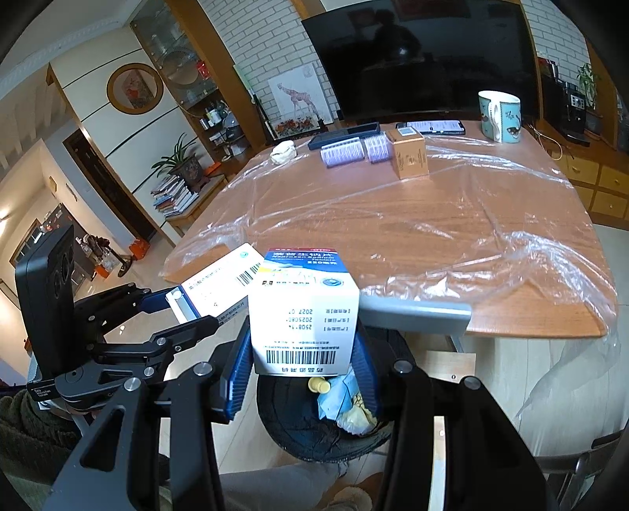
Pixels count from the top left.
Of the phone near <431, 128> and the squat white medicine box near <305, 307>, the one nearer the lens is the squat white medicine box.
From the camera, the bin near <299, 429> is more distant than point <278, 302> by 23.7 centimetres.
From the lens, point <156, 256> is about 248.5 centimetres away.
